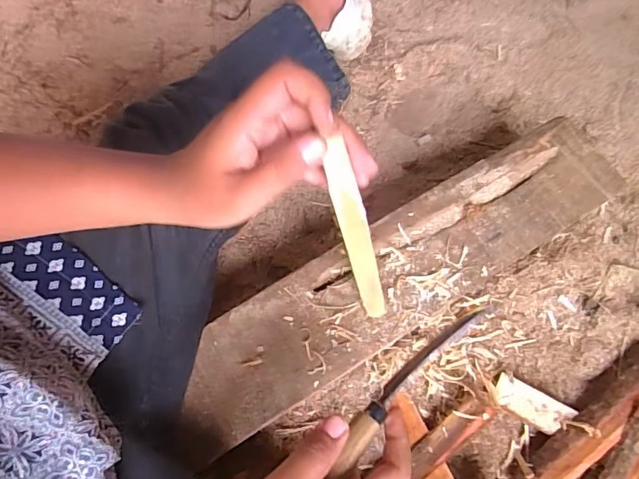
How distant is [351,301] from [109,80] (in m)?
0.638

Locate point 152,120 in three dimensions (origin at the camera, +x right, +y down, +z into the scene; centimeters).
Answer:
(-18.1, -12.9, 50.4)

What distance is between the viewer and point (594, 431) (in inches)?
20.51

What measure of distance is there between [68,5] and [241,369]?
0.830 m

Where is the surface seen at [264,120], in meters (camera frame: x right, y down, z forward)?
(-0.034, -0.073, 0.285)

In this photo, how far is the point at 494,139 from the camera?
699 millimetres

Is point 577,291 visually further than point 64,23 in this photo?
No

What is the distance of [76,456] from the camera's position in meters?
0.296

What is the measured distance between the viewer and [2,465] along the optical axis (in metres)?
0.274

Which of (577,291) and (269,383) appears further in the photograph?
(577,291)

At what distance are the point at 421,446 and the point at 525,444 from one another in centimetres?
13.0

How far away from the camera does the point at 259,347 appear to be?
476 millimetres

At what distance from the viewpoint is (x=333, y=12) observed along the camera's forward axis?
2.459 feet

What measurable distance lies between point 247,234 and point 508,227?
36.0 centimetres

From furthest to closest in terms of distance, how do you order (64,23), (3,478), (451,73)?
(64,23) → (451,73) → (3,478)

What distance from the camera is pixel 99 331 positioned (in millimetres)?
394

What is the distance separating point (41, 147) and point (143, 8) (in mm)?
719

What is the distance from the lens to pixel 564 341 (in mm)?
589

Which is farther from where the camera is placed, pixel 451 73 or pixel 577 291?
pixel 451 73

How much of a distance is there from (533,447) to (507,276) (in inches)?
8.12

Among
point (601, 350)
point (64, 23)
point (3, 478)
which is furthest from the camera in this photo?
point (64, 23)

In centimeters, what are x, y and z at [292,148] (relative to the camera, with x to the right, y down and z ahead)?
(-1.7, -5.5, 28.5)

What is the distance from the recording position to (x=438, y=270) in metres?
0.502
